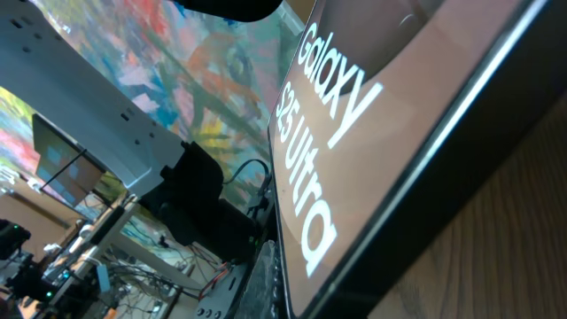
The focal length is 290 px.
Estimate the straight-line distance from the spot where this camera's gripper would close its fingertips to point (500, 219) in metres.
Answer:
0.196

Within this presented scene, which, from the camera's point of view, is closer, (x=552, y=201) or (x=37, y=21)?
(x=552, y=201)

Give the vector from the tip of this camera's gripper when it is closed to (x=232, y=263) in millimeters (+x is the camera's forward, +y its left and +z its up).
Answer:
(264, 60, -97)

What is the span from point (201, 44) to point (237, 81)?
16.0 centimetres

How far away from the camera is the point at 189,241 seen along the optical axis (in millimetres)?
328

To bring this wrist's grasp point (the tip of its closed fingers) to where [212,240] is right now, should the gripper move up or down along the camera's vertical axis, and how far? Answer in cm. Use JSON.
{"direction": "down", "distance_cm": 6.2}

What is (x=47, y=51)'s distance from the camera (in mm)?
239

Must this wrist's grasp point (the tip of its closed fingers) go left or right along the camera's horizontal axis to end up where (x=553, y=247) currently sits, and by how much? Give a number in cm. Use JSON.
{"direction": "right", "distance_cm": 16.8}

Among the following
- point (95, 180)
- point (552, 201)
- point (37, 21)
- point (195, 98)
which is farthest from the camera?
point (95, 180)

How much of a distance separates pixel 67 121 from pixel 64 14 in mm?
1148

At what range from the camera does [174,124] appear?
1296 mm

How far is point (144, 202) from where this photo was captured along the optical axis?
11.66 inches

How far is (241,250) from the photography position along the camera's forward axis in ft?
1.156

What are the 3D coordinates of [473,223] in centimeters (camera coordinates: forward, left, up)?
(21.9, -14.8, -5.0)

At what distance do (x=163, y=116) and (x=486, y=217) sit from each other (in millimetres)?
1284

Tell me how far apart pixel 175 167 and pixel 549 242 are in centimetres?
31.0

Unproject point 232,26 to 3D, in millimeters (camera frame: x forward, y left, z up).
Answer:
(836, 141, 385)

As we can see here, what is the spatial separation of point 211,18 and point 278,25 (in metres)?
0.213

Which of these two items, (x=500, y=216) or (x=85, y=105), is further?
(x=85, y=105)

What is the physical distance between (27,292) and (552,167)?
1.582 metres

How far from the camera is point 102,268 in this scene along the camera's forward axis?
1233 mm

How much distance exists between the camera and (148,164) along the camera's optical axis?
0.281 meters

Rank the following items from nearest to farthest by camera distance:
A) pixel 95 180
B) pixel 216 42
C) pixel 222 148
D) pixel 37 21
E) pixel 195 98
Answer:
pixel 37 21
pixel 216 42
pixel 195 98
pixel 222 148
pixel 95 180

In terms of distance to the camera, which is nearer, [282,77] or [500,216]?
[500,216]

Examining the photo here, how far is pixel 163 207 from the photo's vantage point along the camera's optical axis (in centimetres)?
29.1

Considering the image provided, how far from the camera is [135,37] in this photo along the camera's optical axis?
1.009 m

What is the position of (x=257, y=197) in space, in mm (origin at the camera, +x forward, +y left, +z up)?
(442, 36, -60)
